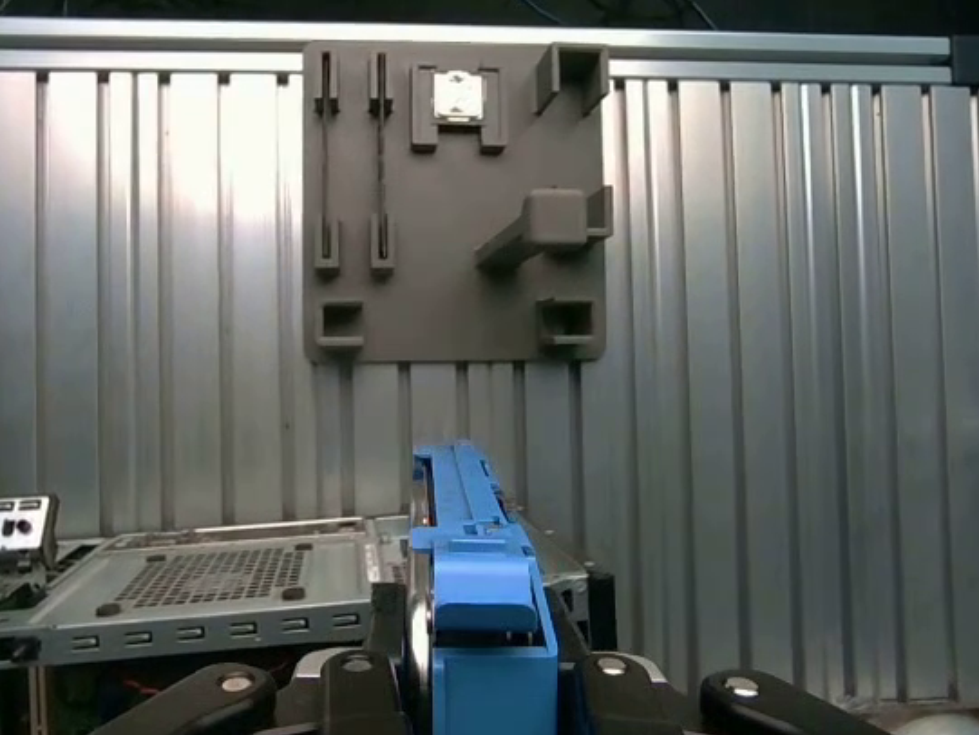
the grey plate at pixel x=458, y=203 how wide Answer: 20.0 cm
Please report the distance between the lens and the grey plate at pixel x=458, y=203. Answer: 48.7 cm
